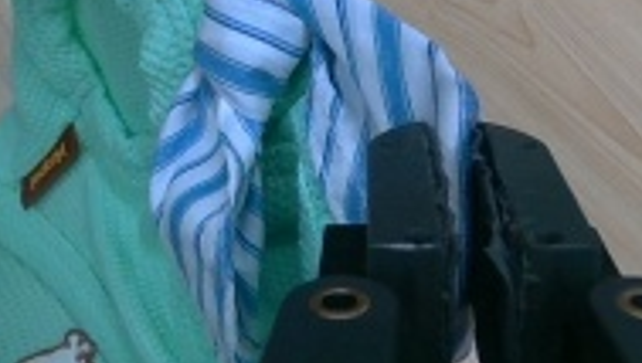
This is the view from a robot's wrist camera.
depth reading for pixel <304, 164>: 106mm
nearest to cam (pixel <565, 232>|pixel <66, 256>): pixel <565, 232>
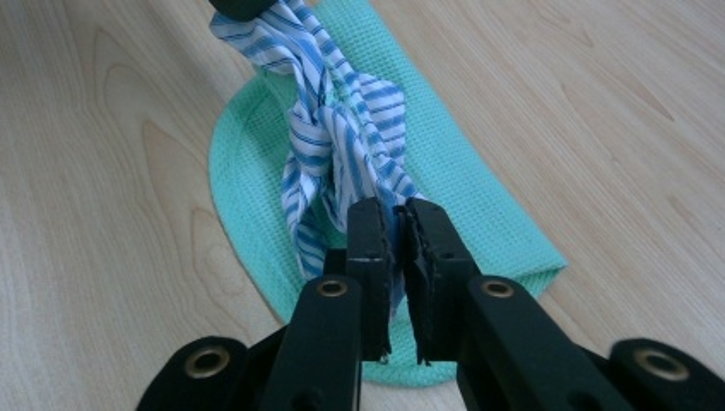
depth reading for pixel <276, 166>: 181mm
nearest to cam (pixel <462, 105>|pixel <421, 156>): pixel <421, 156>
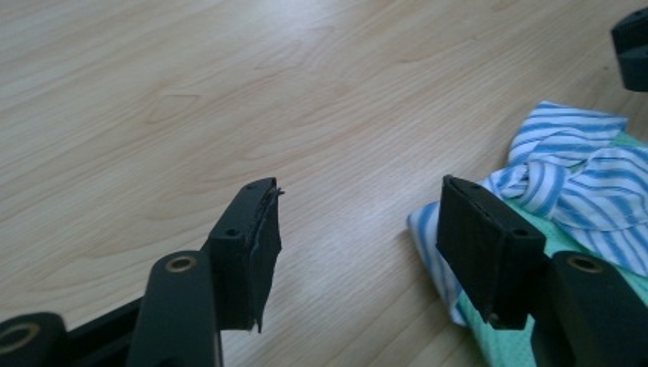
depth reading for pixel <500, 344>: 120mm
nearest to cam (pixel <210, 271>|pixel <500, 139>): pixel <210, 271>
